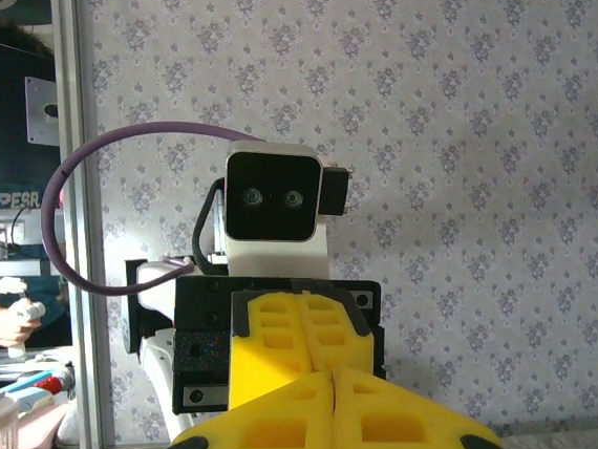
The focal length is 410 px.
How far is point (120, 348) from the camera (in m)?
0.686
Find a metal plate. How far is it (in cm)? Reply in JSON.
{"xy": [39, 91], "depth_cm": 72.6}
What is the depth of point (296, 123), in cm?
69.0
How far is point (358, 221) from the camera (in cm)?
71.2
